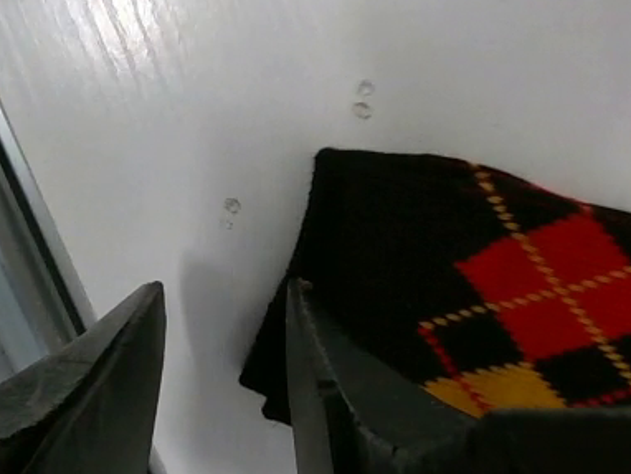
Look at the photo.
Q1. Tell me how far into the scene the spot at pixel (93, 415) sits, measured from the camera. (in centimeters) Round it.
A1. Approx. 9 cm

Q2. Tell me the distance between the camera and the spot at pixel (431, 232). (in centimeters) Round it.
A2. Approx. 16 cm

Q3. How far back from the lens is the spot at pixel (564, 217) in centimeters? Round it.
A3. Approx. 16 cm

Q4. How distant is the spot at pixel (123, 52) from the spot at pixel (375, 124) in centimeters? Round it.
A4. Approx. 6 cm

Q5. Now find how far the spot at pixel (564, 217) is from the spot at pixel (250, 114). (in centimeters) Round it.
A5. Approx. 8 cm

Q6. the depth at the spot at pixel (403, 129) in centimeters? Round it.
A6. Approx. 15 cm

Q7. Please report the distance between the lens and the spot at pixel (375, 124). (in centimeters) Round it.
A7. Approx. 15 cm

